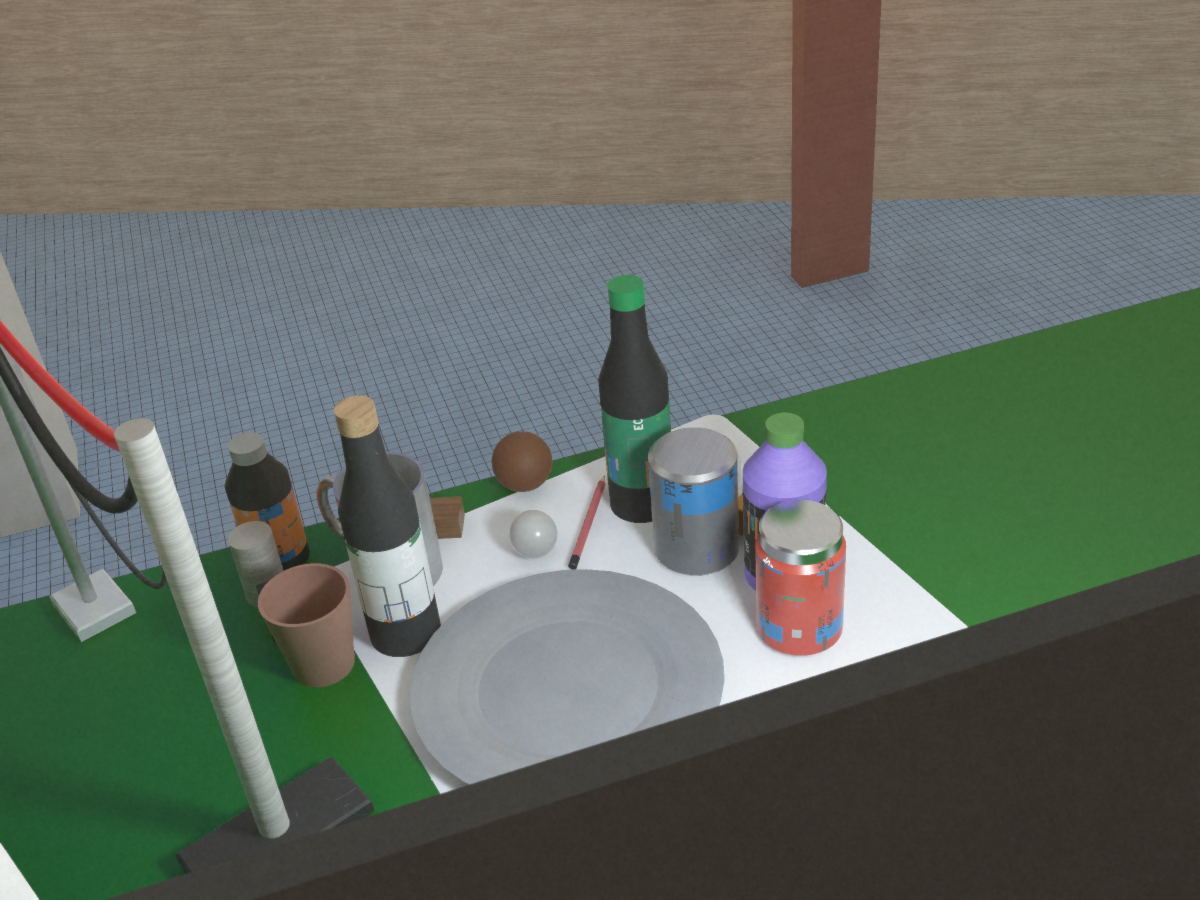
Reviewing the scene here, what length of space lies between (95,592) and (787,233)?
8.487ft

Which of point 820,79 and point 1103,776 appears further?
point 820,79

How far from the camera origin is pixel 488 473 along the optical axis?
9.204 feet

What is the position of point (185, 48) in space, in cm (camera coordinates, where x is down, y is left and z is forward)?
(-105.2, 108.6, 358.2)

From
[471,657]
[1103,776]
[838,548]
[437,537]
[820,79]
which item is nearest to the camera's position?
[1103,776]

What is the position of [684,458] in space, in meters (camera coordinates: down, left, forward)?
(0.007, -0.069, 1.125)

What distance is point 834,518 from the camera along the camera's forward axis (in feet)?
3.434

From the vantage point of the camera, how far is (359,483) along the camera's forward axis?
1.029 m

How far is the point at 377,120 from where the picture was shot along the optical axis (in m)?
3.643

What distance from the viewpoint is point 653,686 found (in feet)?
3.509

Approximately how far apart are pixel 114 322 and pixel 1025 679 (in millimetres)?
3203

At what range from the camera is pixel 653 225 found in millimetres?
3600

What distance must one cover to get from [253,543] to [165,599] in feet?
0.386

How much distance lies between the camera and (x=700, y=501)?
1.117 metres

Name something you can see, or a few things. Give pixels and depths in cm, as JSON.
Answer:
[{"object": "jar", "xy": [800, 577], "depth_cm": 103.1}, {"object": "plate", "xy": [559, 670], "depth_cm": 109.1}]

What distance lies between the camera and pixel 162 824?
1.005 meters

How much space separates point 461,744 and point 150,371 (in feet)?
7.959

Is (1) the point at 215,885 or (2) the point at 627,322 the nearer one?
(1) the point at 215,885
